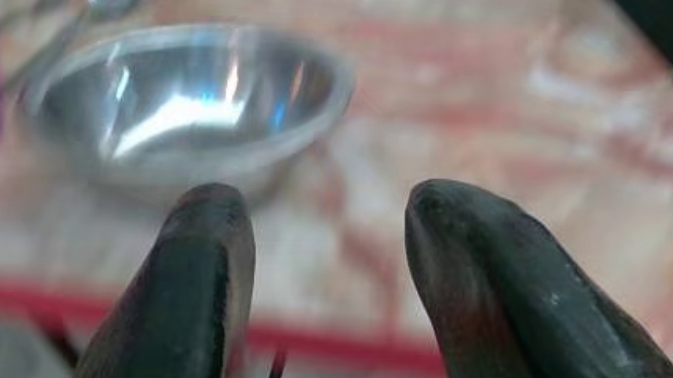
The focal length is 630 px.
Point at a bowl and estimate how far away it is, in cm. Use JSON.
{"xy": [181, 104], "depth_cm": 28.2}
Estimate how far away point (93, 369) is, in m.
0.061
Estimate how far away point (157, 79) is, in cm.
28.1
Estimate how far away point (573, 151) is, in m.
0.276
